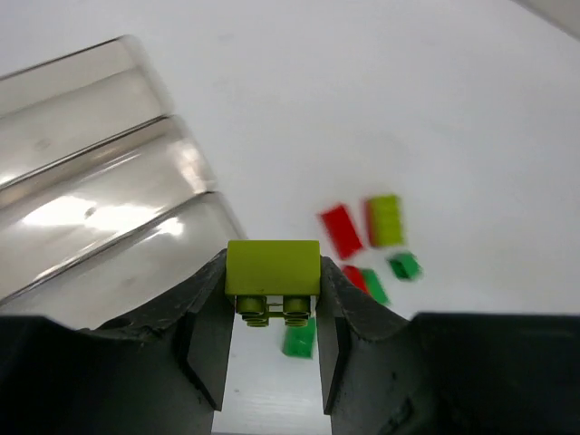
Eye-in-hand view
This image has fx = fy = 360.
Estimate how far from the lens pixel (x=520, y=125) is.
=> 573 mm
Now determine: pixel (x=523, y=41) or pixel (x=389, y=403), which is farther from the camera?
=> pixel (x=523, y=41)
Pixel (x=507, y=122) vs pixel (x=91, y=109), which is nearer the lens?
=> pixel (x=91, y=109)
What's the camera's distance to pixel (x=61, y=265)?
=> 342 mm
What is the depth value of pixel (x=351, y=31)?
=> 474 mm
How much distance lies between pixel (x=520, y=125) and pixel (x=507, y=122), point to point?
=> 30 mm
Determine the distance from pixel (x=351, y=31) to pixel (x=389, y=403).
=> 511 mm
